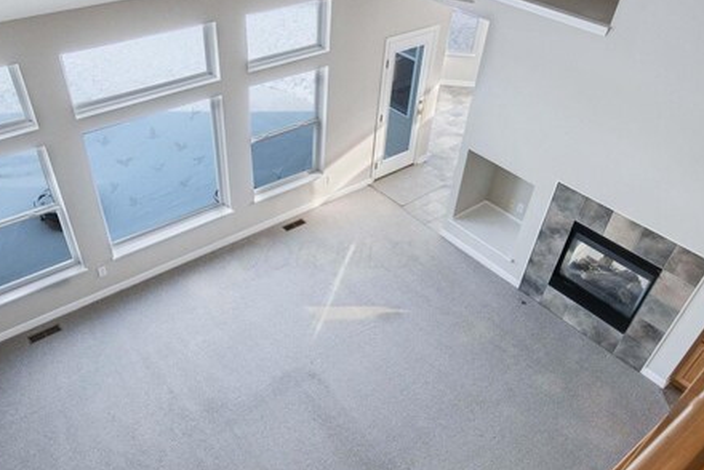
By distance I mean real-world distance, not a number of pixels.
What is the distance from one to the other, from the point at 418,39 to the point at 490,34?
1.74 m

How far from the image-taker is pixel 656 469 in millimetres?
889

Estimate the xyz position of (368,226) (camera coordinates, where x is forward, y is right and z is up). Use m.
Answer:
(7.28, 0.20, 0.11)

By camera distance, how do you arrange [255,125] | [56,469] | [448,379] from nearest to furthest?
[56,469] < [448,379] < [255,125]

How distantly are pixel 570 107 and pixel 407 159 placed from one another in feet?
10.4

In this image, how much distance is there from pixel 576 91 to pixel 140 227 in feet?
16.6

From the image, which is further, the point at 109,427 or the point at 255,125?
the point at 255,125

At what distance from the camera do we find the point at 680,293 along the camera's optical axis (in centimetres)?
519

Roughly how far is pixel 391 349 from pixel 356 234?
1.87 meters

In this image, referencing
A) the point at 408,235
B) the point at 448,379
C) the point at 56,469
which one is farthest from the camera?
the point at 408,235

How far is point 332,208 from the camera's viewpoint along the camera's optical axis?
754 cm

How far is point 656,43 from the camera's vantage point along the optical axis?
461 cm

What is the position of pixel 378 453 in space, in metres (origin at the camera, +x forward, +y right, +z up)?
(4.77, 0.22, -1.84)

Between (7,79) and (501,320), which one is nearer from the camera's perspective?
(7,79)

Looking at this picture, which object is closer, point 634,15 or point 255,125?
point 634,15

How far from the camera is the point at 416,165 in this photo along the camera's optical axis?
8463 mm

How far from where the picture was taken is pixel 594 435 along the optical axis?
508cm

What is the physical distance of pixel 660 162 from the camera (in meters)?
4.92

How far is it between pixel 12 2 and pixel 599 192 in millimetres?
5029

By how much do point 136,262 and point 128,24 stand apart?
253 centimetres

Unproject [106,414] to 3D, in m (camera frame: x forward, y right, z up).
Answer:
(4.86, -2.19, -1.60)

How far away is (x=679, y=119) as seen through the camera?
15.4ft

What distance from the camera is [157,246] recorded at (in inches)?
242
